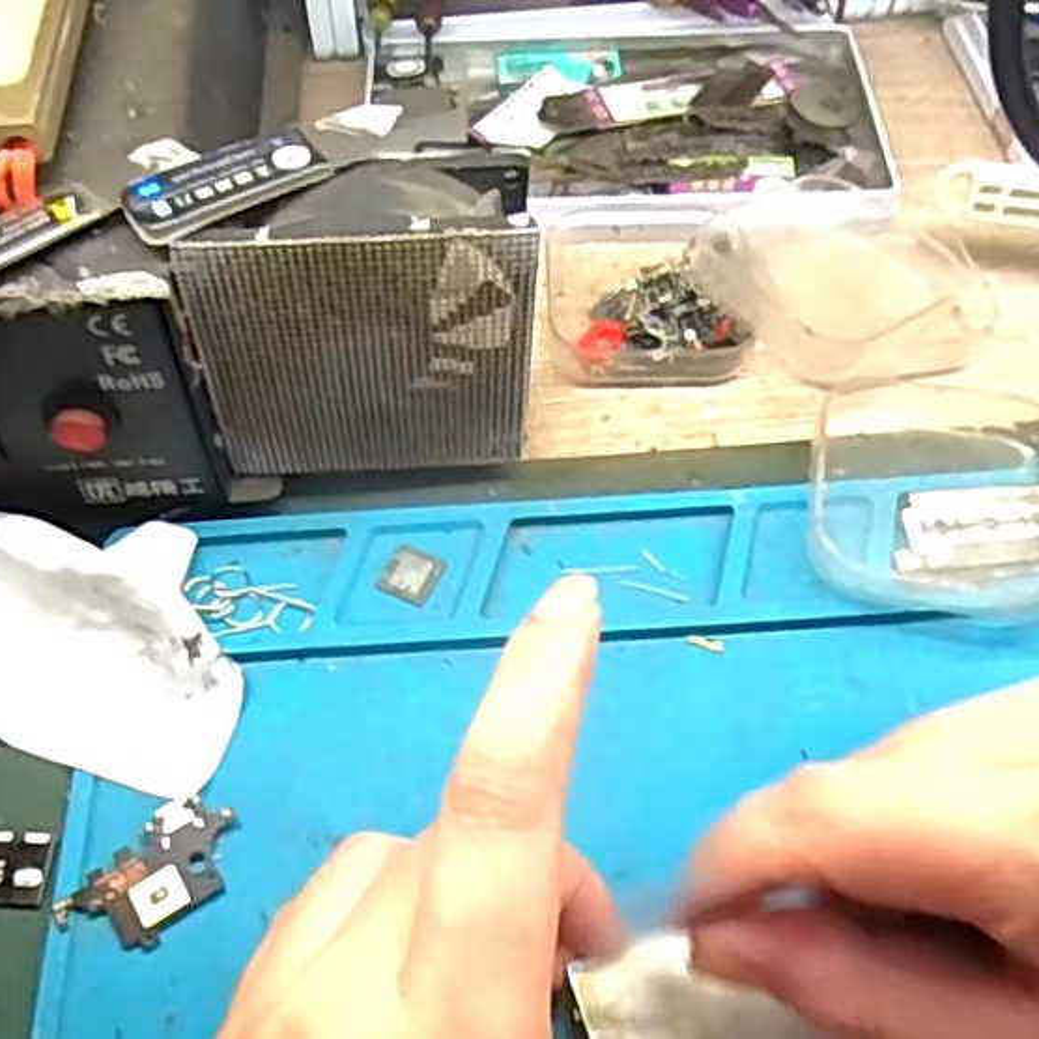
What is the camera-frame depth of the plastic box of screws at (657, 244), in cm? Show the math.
Edges: (549, 333), (750, 333)
True span across the line of sight ≈ 6.1 cm
Span in the image = 750 - 549 = 201 px
Focal length ≈ 1070 px
Distance = focal length · true span / span in the image = 1070 · 6.1 / 201 = 32.5 cm
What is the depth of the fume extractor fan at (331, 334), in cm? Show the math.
Edges: (170, 279), (538, 279)
True span across the line of sight ≈ 9.3 cm
Span in the image = 538 - 170 = 368 px
Distance = focal length · true span / span in the image = 1070 · 9.3 / 368 = 27.0 cm
